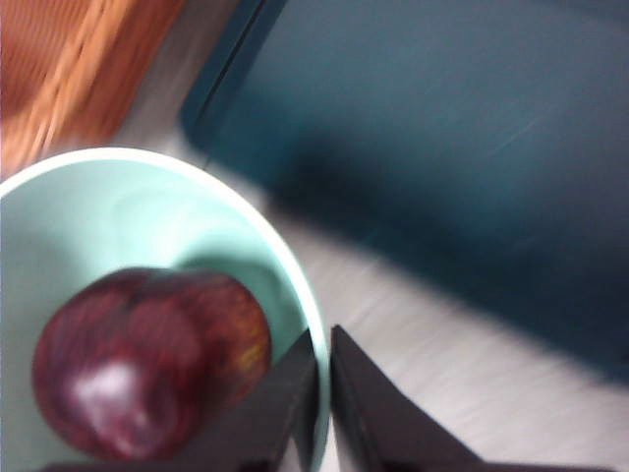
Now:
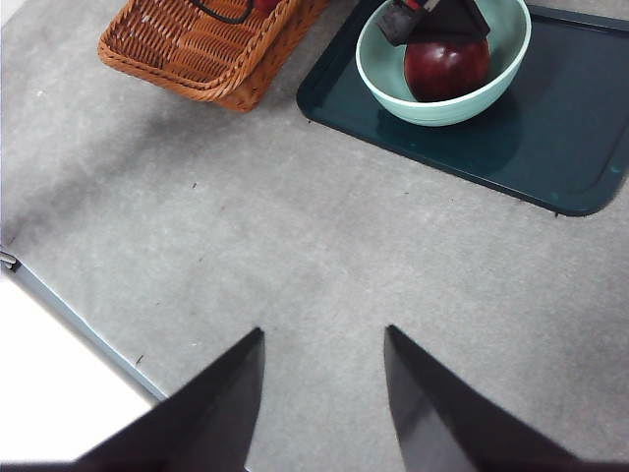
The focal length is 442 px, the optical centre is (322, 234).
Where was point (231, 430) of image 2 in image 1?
on the gripper
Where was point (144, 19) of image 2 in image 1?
out of view
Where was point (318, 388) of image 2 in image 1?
out of view
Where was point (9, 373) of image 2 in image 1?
out of view
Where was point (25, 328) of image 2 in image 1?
out of view
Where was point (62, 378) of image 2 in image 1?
out of view
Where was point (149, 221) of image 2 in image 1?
out of view
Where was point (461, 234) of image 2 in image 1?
[447, 404]
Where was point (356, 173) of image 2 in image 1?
hidden
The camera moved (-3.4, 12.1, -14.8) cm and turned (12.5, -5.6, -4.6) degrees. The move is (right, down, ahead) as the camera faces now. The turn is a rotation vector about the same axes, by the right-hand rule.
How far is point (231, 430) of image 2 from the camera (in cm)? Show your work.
Same point in image 1: it moves with the camera, so can't triangulate
Depth by eye ≈ 9.2 cm
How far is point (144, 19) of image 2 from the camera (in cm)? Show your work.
Same point in image 1: out of view, so can't triangulate
Depth by eye ≈ 46.7 cm
